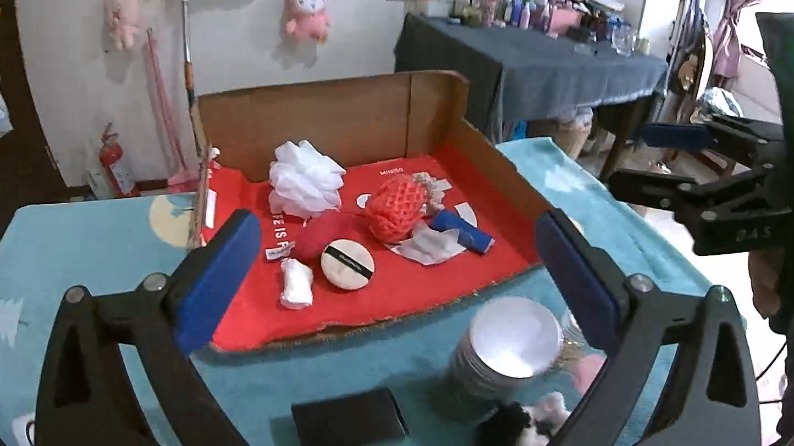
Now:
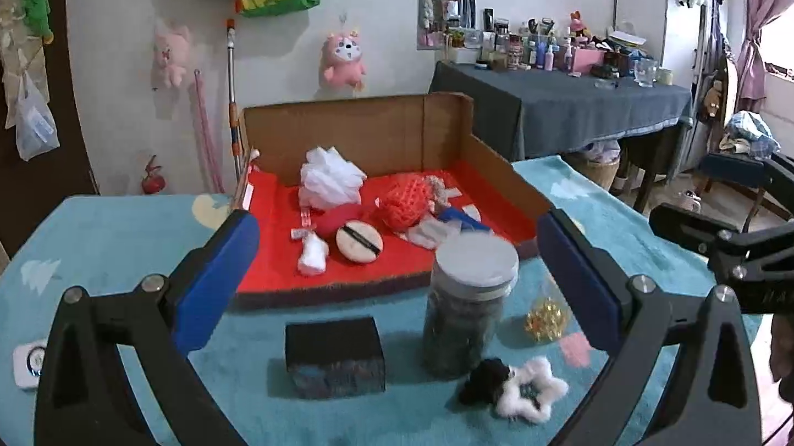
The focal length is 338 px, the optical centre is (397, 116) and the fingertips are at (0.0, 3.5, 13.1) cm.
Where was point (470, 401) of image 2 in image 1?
[489, 445]
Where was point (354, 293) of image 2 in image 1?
[347, 328]
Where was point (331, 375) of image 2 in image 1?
out of view
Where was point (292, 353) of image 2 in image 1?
[303, 438]
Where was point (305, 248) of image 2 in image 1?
[287, 279]
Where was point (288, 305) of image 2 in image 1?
[277, 349]
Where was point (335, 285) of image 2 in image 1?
[327, 327]
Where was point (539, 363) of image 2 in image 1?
[554, 399]
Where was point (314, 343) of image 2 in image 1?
[326, 426]
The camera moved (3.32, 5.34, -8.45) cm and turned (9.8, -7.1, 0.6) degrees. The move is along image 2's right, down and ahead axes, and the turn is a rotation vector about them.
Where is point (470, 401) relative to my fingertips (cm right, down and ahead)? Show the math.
Same point in image 1: (489, 445)
Lens distortion: too large to triangulate
Depth ≈ 18.4 cm
Right of the camera ≈ 5.6 cm
Down from the camera ≈ 21.9 cm
Offset = (right, down, depth) - fingertips = (5.6, 21.9, 18.4) - (0.0, 3.5, 13.1) = (5.6, 18.4, 5.3) cm
Between the fingers? no
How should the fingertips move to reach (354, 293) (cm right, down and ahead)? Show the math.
Same point in image 1: (347, 328)
Lens distortion: too large to triangulate
Depth ≈ 29.1 cm
Right of the camera ≈ -4.1 cm
Down from the camera ≈ 17.1 cm
Offset = (right, down, depth) - fingertips = (-4.1, 17.1, 29.1) - (0.0, 3.5, 13.1) = (-4.1, 13.6, 16.0) cm
Between the fingers? no
